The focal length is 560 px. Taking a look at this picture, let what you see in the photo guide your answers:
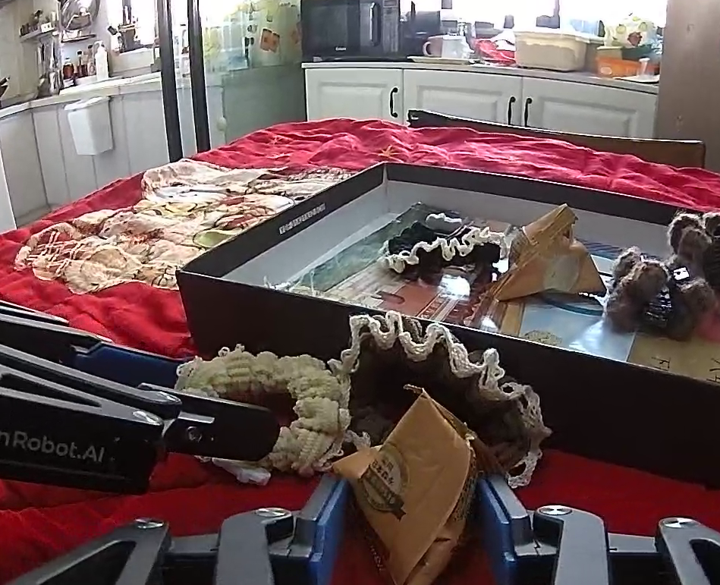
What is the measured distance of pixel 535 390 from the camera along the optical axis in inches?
7.27

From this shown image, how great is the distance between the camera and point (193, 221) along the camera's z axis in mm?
450

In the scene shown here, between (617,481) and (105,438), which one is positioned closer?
(105,438)

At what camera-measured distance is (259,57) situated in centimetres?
212.7

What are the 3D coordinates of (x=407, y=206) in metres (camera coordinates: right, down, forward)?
(0.034, -0.063, 0.411)

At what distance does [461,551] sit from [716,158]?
140.3cm

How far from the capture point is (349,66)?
204.1 cm

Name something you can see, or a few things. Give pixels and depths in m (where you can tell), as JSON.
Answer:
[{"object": "cream scrunchie", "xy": [281, 396]}, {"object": "tan triangular packet", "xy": [410, 479], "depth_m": 0.128}, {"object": "black box", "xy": [646, 419], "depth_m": 0.168}]

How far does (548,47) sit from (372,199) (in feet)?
5.51

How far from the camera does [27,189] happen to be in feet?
10.84

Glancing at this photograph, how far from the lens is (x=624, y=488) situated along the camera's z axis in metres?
0.17

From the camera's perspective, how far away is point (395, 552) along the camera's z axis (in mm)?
125

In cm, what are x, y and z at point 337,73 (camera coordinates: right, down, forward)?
(-9.8, -85.4, 209.5)

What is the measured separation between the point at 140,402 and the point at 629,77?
191.3 centimetres

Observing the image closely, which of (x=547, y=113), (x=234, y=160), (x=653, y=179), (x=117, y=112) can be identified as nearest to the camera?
(x=653, y=179)

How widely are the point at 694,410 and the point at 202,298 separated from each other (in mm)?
204

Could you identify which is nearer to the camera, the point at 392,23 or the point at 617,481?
the point at 617,481

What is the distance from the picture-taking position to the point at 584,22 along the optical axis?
6.008ft
